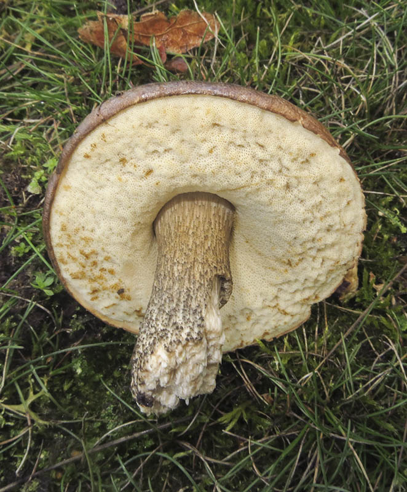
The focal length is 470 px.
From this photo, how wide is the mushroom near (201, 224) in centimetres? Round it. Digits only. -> 11
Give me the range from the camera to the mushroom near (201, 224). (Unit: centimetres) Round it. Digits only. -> 18
